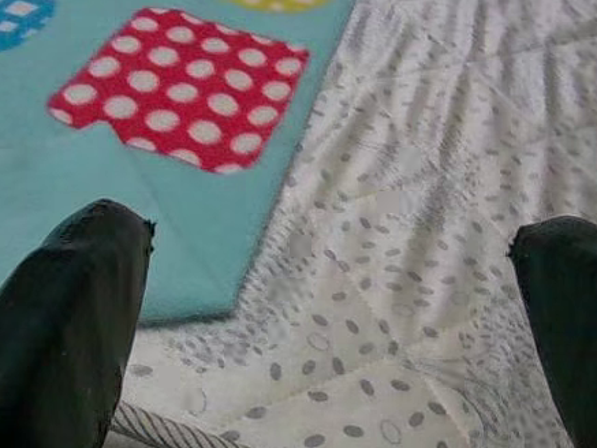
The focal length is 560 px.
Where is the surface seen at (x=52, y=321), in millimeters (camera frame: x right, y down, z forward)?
(-28, 11, 64)

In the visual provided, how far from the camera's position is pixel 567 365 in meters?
0.086

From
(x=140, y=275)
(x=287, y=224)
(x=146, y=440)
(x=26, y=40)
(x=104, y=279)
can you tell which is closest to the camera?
(x=104, y=279)

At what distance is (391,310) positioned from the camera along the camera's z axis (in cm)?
28.1

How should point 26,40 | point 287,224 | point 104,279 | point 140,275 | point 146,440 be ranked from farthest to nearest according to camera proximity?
1. point 26,40
2. point 287,224
3. point 146,440
4. point 140,275
5. point 104,279

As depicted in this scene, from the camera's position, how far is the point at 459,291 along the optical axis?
29.6cm

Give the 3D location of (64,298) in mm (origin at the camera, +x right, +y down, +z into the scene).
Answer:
(-28, 9, 67)

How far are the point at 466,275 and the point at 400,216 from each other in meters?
0.049

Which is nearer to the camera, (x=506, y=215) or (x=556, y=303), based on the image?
(x=556, y=303)

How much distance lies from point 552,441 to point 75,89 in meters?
0.319

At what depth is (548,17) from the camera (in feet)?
1.674

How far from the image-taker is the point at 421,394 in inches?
10.03

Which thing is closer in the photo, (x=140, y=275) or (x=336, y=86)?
(x=140, y=275)

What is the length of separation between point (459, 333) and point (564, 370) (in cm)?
19.8

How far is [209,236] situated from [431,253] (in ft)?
0.396

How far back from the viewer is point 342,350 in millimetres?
262

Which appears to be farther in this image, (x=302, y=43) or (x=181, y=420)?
(x=302, y=43)

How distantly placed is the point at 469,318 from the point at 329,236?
0.083 metres

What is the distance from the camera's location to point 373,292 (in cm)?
28.6

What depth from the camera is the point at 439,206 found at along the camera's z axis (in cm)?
33.3

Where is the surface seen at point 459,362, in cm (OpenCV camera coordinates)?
(7.6, 6.6, 26.9)

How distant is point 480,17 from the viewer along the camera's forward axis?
48.9 centimetres

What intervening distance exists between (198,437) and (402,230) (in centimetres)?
15.7
